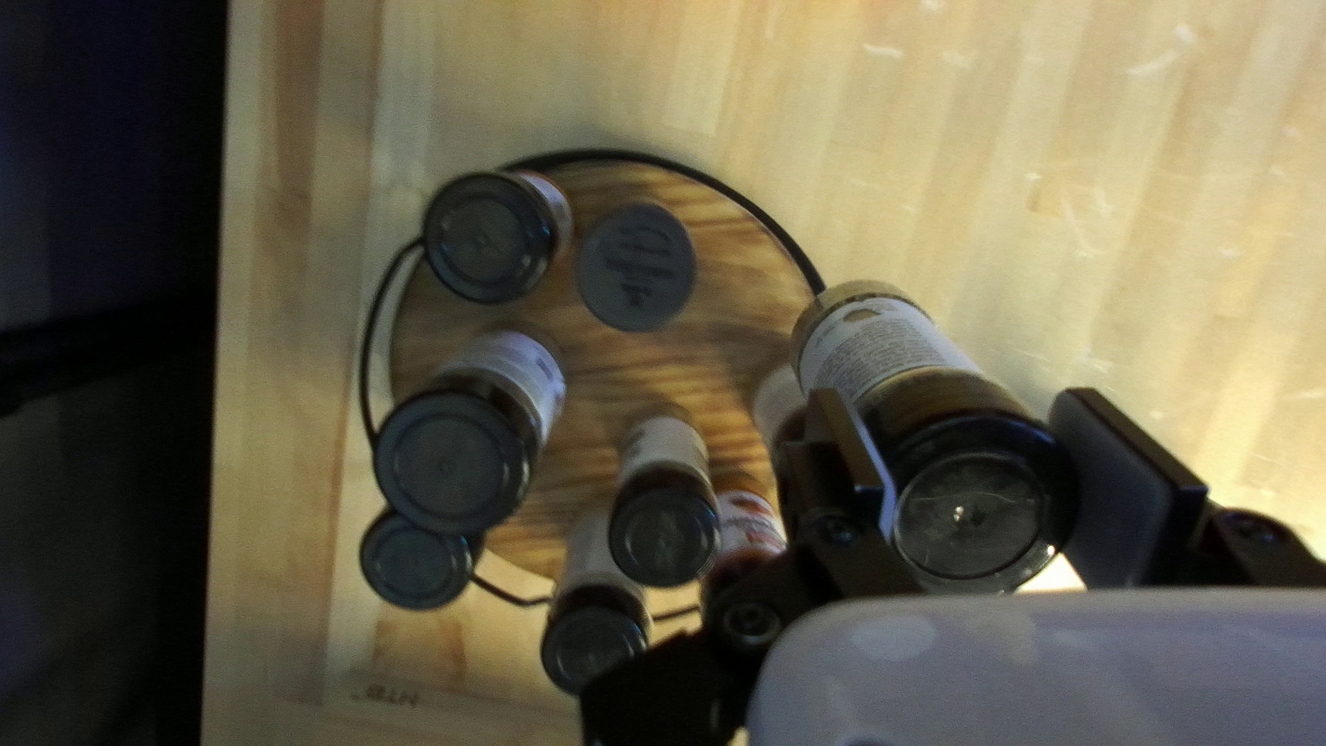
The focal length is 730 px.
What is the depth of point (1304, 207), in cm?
38.1
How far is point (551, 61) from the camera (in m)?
0.356
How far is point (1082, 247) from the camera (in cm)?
38.4
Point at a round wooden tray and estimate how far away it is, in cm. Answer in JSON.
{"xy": [697, 363], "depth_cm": 37.2}
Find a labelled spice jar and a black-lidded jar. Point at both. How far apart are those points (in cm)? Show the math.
Labelled spice jar: at (463, 436), depth: about 24.7 cm
Black-lidded jar: at (596, 633), depth: about 29.0 cm
Difference in the image plane: about 9.2 cm
Depth difference = 29.0 - 24.7 = 4.3 cm
Total distance = sqrt(difference in the image plane^2 + depth difference^2) = sqrt(9.2^2 + 4.3^2) = 10.2 cm
